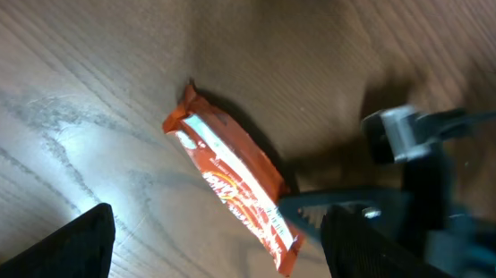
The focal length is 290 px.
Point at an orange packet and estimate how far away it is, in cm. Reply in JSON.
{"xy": [241, 174], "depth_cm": 22.5}
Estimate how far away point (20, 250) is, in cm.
23.6
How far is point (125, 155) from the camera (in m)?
0.238
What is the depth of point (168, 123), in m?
0.228
